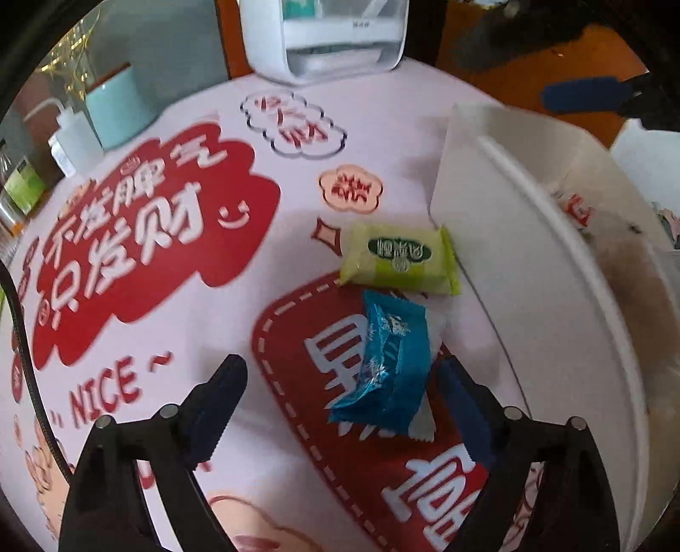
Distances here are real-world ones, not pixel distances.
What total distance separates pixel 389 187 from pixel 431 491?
216mm

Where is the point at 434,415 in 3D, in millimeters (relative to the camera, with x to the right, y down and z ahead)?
(53, 70, 124)

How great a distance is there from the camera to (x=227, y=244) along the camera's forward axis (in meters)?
0.173

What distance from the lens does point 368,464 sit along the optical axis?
0.113 meters

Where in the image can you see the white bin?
(565, 297)

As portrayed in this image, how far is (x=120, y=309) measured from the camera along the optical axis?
14.8 cm

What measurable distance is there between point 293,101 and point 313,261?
0.264 m

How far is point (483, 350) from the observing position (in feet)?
0.461

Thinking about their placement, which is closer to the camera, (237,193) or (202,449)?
(202,449)

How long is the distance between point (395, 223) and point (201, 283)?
0.142 metres

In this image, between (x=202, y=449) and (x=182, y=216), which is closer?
(x=202, y=449)

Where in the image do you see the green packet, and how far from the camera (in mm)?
(402, 259), 150 mm

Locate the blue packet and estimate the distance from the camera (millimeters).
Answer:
(389, 367), 109 millimeters

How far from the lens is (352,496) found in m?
0.104

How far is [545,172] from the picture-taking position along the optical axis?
0.634ft

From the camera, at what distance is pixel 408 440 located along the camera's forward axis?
0.389ft

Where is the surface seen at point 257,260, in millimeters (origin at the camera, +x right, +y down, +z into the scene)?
(-53, -19, 167)

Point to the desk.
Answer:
[404, 140]

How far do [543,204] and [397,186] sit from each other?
0.451 ft

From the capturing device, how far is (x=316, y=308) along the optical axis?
152 millimetres

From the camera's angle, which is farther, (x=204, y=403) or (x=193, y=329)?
(x=193, y=329)
